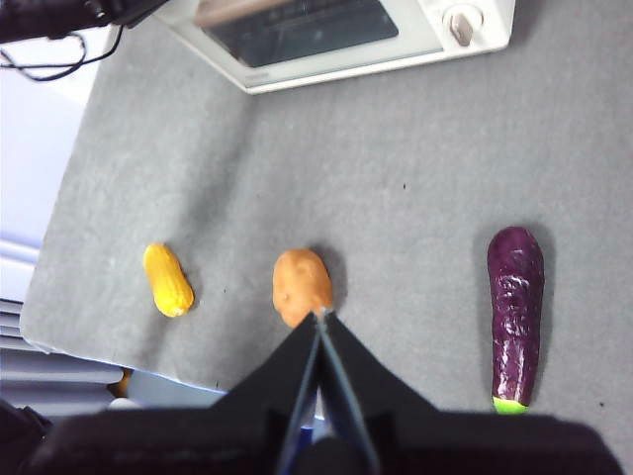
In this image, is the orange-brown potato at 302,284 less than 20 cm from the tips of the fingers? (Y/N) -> N.
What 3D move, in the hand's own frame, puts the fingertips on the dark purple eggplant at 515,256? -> 16.0 cm to the right, 7.9 cm down, 22.6 cm forward.
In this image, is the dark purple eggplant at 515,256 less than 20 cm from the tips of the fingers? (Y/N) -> N.
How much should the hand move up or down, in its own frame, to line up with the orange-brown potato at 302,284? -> 14.4 cm down.
